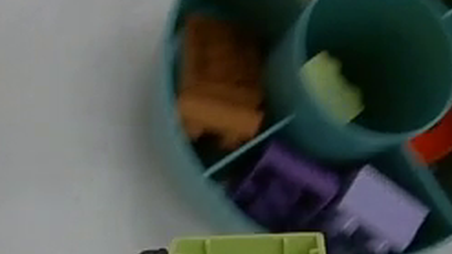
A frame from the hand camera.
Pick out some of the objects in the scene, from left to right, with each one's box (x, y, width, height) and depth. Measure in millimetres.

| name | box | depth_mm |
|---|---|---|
| brown toy block | [178, 91, 86, 59] | 260 |
| brown toy block | [179, 13, 85, 95] | 305 |
| lavender toy block | [231, 143, 109, 89] | 280 |

